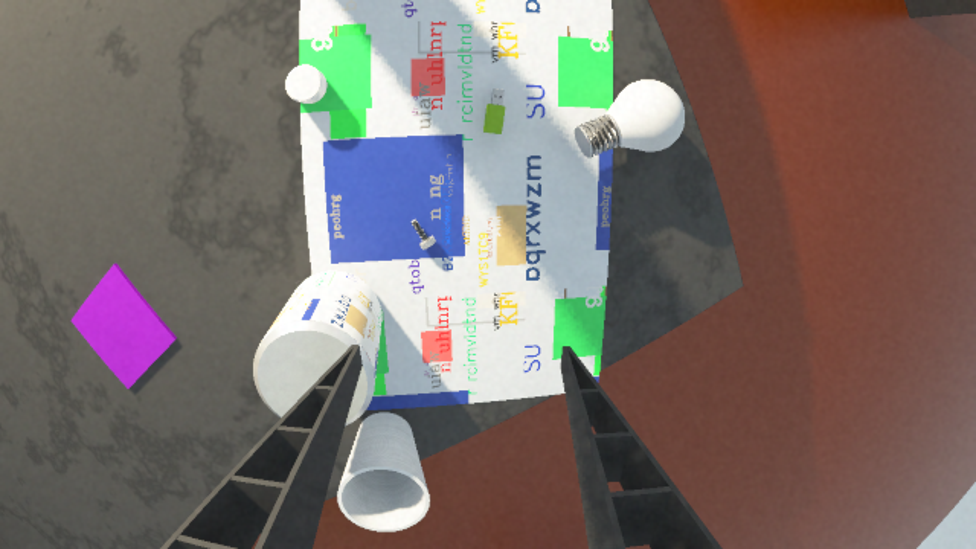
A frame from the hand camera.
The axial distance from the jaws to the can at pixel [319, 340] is 74 mm.
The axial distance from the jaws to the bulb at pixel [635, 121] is 189 mm.
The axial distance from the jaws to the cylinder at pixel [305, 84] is 180 mm.
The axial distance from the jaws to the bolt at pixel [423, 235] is 189 mm.
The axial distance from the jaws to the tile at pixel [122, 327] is 139 mm.
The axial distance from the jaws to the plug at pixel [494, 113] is 209 mm.
